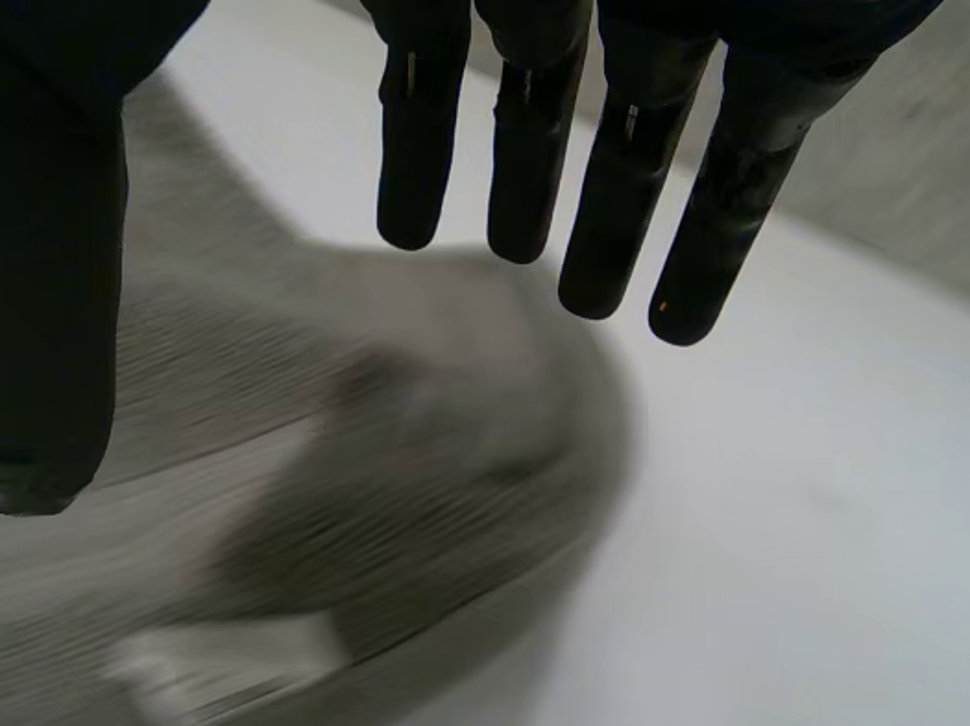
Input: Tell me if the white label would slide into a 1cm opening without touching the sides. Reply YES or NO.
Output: NO
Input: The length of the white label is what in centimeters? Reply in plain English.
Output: The longest visible dimension of the white label is 5.8cm.
